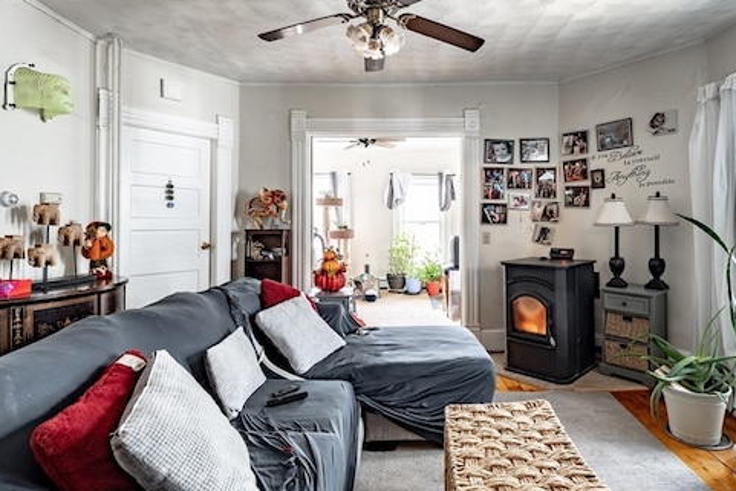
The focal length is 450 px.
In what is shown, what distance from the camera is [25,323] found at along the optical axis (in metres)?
2.34

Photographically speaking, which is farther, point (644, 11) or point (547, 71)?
point (547, 71)

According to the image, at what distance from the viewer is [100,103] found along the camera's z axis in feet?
11.3

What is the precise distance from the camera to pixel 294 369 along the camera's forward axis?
91.7 inches

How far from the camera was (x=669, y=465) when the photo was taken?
2194 millimetres

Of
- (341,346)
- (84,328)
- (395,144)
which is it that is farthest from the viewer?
(395,144)

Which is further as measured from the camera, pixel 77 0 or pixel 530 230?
pixel 530 230

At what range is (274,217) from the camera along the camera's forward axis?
4330 millimetres

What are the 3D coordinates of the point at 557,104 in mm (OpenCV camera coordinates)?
(1835, -1361, 4224)

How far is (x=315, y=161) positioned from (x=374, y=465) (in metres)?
6.46

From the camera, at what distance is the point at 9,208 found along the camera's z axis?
284cm

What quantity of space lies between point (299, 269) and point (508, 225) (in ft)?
6.85

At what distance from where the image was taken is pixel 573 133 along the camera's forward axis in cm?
408

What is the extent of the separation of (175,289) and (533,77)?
3.80 metres

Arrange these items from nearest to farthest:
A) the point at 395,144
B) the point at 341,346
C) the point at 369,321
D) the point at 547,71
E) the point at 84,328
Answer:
the point at 84,328 < the point at 341,346 < the point at 547,71 < the point at 369,321 < the point at 395,144

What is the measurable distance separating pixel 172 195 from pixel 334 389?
266 centimetres

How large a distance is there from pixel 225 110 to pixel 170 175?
2.69 ft

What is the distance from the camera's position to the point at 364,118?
432 centimetres

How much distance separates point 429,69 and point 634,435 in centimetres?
315

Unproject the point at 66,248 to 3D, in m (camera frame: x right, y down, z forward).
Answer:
(-2.12, 0.02, 3.26)

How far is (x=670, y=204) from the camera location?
3394 mm

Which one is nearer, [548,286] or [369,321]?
[548,286]

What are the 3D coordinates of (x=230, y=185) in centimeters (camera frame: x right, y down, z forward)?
(-130, -57, 432)
